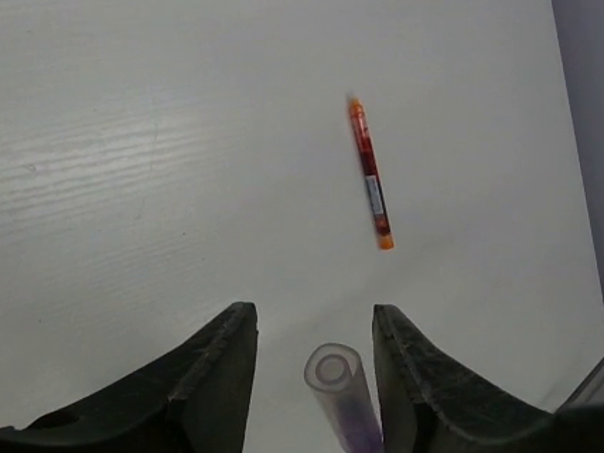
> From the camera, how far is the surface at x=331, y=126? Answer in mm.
398 millimeters
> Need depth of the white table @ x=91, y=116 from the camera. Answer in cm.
29 centimeters
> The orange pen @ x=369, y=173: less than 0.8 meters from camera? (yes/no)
yes
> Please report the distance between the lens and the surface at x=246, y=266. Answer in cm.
35 centimeters
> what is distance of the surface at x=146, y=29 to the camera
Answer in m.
0.31 meters
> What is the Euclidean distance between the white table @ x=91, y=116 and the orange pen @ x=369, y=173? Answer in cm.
20 centimeters
